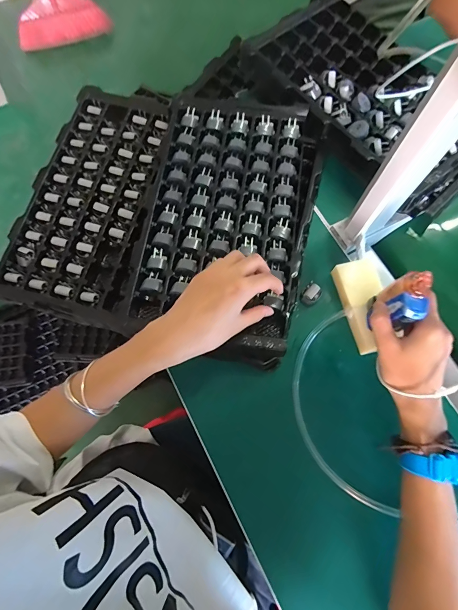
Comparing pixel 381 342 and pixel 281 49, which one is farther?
pixel 281 49

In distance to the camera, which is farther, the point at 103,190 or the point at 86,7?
the point at 86,7

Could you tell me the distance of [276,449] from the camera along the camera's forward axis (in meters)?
0.417

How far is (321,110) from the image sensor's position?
47.8 cm

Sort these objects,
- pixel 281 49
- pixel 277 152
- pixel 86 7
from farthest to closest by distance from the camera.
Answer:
1. pixel 86 7
2. pixel 281 49
3. pixel 277 152

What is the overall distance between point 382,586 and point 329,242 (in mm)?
405

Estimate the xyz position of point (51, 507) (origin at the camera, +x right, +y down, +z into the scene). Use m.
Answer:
(-0.131, 0.150, 0.244)

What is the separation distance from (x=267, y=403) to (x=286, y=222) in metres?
0.236

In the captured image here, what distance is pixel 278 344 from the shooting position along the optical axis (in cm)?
38.2

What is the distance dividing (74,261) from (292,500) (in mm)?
413

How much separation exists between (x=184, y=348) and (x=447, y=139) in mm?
319

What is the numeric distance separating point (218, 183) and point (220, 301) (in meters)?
0.209

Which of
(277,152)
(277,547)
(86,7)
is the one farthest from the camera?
(86,7)

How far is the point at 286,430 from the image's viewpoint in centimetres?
41.9

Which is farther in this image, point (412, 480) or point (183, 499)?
point (183, 499)

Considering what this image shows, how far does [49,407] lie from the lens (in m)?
0.349

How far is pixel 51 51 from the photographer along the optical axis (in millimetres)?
1728

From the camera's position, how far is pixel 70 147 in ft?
1.676

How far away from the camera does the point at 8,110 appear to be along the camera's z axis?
1.531m

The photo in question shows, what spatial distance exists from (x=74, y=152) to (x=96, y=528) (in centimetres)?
50.3

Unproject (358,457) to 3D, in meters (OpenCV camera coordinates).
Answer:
(0.152, 0.179, 0.390)

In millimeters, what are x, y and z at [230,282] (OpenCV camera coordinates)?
(2, -22, 322)

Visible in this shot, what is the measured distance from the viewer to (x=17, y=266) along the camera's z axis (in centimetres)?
45.0
